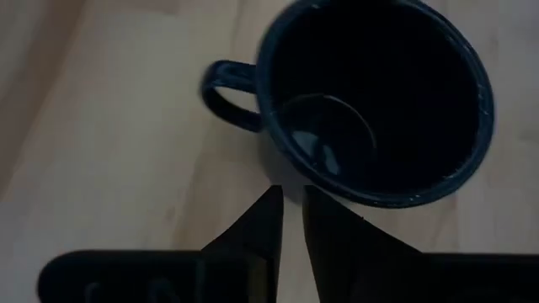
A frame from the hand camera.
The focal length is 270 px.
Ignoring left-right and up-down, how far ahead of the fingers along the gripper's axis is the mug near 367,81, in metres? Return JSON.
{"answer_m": 0.073}
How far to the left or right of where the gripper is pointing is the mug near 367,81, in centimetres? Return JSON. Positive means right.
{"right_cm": 4.8}
